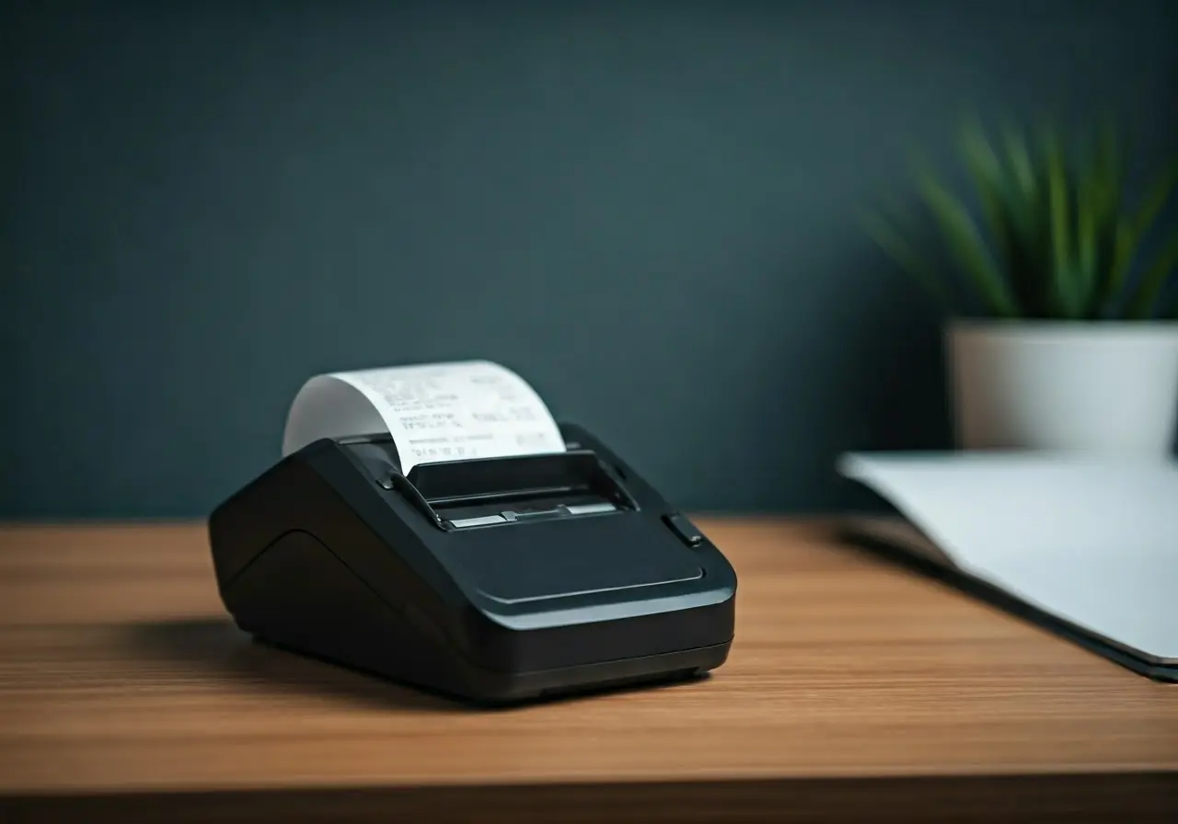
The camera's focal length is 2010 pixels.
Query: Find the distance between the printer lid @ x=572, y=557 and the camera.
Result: About 0.757 metres from the camera.
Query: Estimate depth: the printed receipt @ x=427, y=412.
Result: Looks like 0.804 metres.
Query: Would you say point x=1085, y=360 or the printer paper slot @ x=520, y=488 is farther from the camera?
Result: I'd go with point x=1085, y=360.
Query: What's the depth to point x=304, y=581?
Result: About 0.781 metres from the camera.
